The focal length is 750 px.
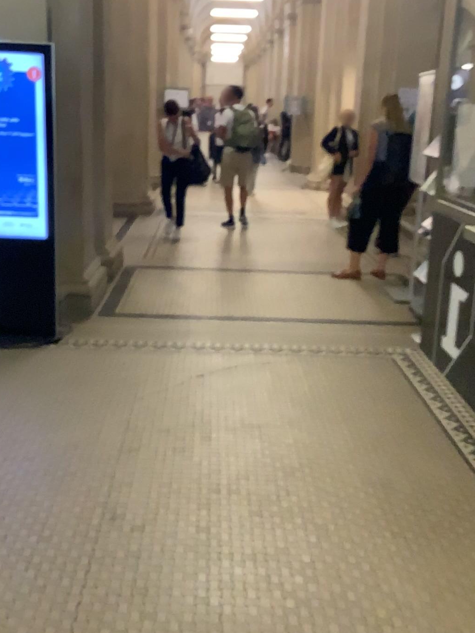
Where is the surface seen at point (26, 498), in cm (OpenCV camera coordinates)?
(-80, 69, 288)

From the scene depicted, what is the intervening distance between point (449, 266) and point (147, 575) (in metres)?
2.52

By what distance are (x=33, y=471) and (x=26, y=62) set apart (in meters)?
2.54

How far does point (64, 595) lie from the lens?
7.71ft

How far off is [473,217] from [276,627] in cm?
223

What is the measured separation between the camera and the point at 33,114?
175 inches

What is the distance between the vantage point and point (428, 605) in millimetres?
2375

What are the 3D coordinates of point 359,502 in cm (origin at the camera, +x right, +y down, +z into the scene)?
(47, 72, 296)

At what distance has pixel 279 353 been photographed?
182 inches

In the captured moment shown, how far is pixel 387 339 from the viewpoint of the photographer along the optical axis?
4.96 metres

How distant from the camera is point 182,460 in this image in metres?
3.24

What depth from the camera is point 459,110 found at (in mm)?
4669

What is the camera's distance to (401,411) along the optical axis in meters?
3.84

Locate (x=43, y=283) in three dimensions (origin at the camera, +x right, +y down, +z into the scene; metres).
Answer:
(-1.20, -0.20, 4.61)

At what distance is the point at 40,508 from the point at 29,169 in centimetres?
244

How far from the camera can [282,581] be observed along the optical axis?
246 centimetres

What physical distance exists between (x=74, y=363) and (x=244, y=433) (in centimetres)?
130
